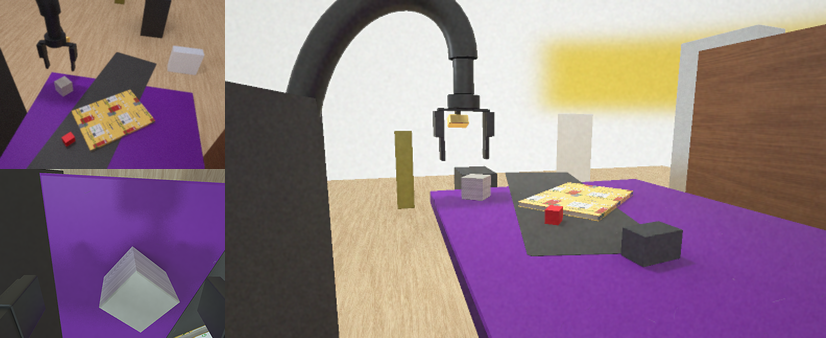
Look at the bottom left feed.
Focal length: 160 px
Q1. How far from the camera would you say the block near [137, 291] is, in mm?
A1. 128

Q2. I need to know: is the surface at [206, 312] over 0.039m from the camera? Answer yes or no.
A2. Yes.

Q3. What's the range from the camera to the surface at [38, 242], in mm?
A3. 581

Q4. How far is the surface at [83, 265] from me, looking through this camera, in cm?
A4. 17.6

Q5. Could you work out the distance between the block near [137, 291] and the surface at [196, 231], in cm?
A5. 8.4

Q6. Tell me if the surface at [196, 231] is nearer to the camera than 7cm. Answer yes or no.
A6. No.

